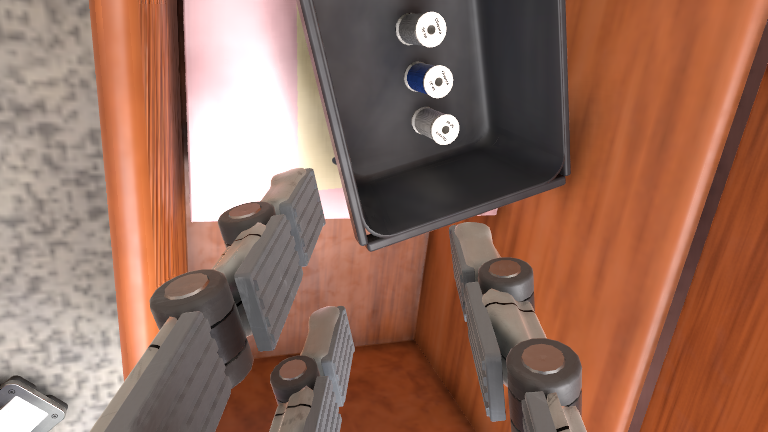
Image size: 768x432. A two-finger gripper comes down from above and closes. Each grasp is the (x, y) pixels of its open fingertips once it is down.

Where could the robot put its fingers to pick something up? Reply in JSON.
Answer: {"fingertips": [[418, 103], [432, 51]]}

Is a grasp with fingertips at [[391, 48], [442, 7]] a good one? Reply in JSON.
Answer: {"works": true}

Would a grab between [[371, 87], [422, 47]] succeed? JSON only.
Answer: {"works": false, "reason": "finger_hits_object"}

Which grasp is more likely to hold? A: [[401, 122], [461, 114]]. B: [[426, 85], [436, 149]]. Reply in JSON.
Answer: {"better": "A", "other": "blocked"}

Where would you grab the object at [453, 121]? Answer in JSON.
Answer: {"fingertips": [[409, 138], [457, 116]]}

